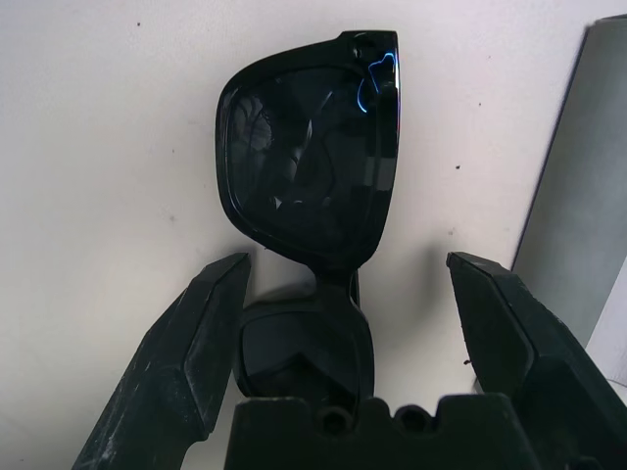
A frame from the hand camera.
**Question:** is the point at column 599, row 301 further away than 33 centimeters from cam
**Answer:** no

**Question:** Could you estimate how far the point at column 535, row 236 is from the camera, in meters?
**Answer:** 0.15 meters or so.

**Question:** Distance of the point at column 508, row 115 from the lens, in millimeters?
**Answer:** 133 millimeters.

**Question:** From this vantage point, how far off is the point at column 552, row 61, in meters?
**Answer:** 0.13 meters from the camera.

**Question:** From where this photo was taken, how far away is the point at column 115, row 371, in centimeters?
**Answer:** About 15 centimeters from the camera.

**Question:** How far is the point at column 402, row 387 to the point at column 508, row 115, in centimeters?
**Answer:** I get 12 centimeters.

